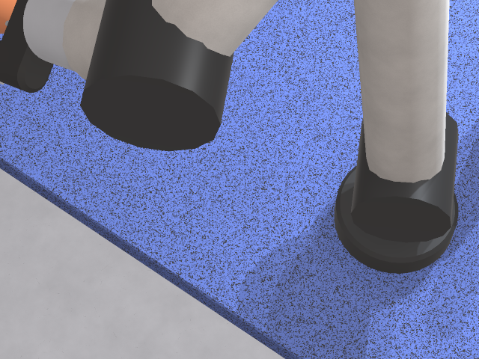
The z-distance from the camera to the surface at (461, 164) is 1.34 metres.
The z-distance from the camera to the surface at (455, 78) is 1.40 metres.
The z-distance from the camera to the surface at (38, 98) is 1.38 metres.
